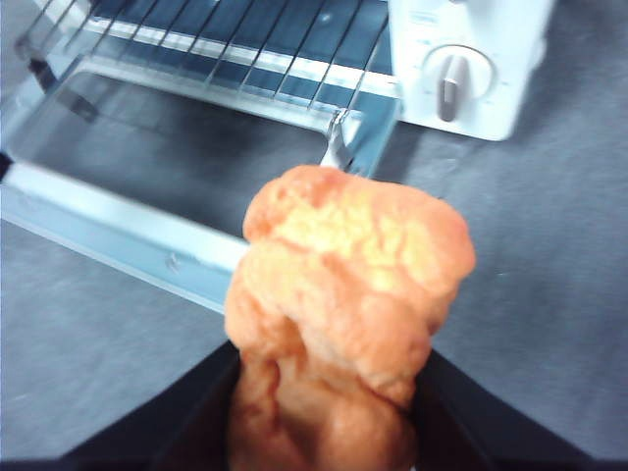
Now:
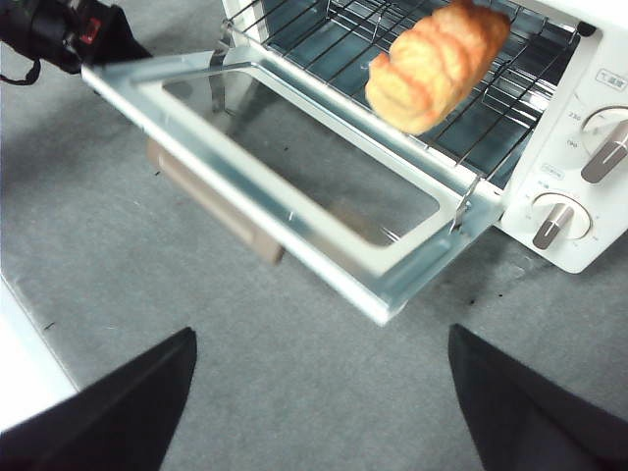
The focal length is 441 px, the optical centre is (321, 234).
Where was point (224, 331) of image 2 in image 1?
[147, 357]
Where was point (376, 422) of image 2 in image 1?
hidden
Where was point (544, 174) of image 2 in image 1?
[417, 26]
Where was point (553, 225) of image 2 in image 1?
[448, 83]
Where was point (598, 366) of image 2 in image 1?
[571, 233]
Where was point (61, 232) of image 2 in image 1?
out of view
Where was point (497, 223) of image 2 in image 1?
[402, 116]
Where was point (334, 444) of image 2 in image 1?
hidden
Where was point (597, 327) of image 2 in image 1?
[555, 191]
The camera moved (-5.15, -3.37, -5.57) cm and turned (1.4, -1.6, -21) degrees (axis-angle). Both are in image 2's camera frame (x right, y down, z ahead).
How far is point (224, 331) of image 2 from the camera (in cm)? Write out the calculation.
In image 1: (147, 357)
Lens distortion: small
Corrected for the turn = (147, 357) rotated by (-1.4, 1.6, 21) degrees = (126, 299)
Shift in x = 126 − 224 = -98 px
Pixels from centre = 126 − 321 = -195 px
Depth = (focal length × move right − pixels from centre × move ahead) / shift = (441 × (-5.15) − (-195) × (-5.57)) / (-98) = (-2271.15 − 1086.15) / (-98) = -3357.3 / (-98) = 34.3 cm
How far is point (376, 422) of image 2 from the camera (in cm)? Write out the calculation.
In image 1: hidden, so can't triangulate
Depth by eye ≈ 30.8 cm
